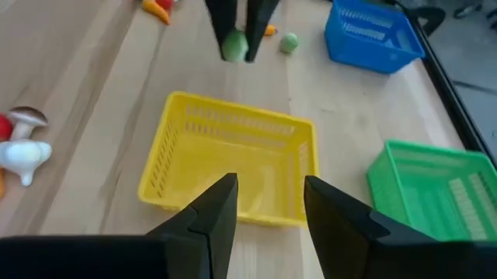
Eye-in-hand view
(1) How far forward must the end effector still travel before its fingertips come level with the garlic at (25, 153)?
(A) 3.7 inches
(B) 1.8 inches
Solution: A
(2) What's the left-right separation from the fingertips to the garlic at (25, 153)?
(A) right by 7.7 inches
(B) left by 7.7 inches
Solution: B
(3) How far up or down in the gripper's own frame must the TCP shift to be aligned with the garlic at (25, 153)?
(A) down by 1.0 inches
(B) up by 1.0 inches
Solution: A
